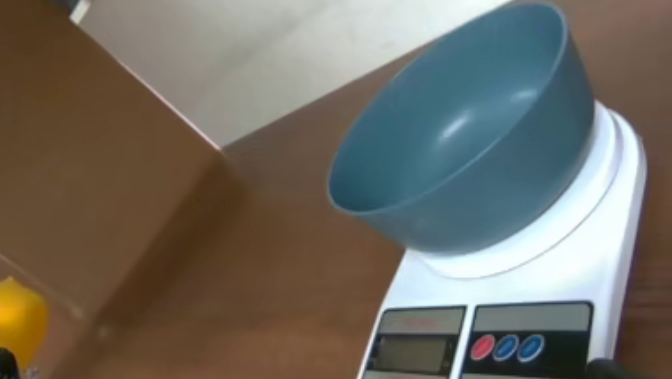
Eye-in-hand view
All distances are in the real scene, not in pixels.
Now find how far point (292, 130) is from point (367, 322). I'd say 0.512 m.
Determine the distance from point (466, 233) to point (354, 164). Approximately 0.115 m.
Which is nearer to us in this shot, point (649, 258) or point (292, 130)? The nearer one is point (649, 258).
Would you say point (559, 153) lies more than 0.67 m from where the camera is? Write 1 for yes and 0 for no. 0
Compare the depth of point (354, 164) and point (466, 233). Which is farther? That would be point (354, 164).
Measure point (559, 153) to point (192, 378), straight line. About 0.414 m.
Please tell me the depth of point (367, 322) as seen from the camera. Depth: 0.423 m.
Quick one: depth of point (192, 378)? I'd say 0.555 m.
